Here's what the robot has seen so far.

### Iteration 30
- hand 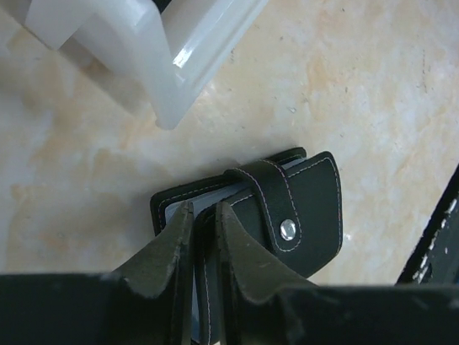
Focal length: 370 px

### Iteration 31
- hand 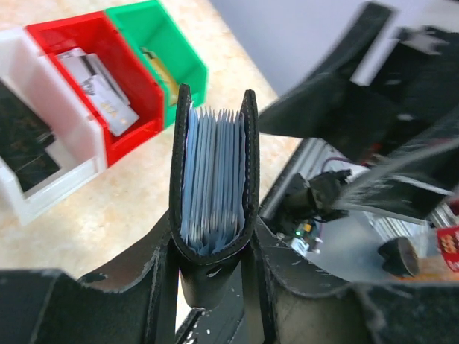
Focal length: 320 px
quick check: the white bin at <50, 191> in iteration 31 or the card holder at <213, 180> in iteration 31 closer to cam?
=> card holder
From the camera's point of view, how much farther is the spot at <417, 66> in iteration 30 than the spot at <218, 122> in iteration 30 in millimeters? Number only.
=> 84
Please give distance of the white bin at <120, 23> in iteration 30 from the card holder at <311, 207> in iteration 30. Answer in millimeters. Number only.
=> 133
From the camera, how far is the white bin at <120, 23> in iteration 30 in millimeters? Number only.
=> 96
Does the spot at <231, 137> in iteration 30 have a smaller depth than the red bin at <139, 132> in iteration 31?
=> Yes
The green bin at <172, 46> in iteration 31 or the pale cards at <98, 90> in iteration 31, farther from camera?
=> green bin
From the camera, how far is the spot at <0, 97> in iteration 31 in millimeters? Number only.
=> 354
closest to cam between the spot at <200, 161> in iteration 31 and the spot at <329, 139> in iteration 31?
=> spot at <200, 161> in iteration 31
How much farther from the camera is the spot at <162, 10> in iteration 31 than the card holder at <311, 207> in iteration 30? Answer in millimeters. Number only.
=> 324
